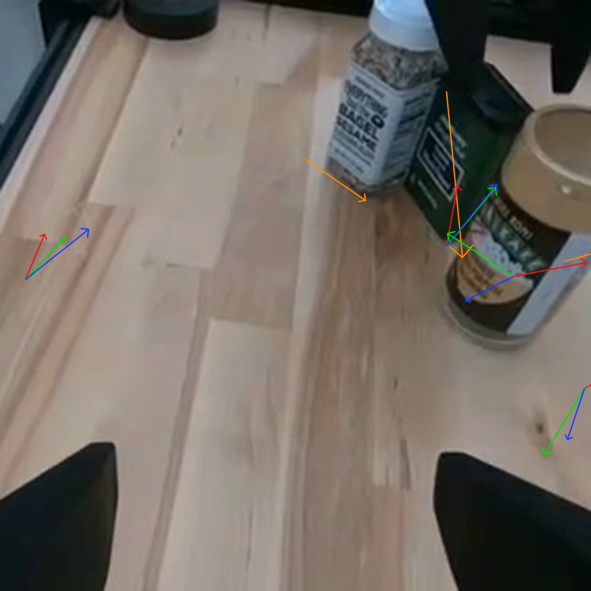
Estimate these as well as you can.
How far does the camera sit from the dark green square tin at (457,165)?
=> approximately 36.2 cm
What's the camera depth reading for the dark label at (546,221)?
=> approximately 27.9 cm
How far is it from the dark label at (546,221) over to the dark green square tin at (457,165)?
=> approximately 9.7 cm
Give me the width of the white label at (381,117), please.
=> approximately 4.9 cm
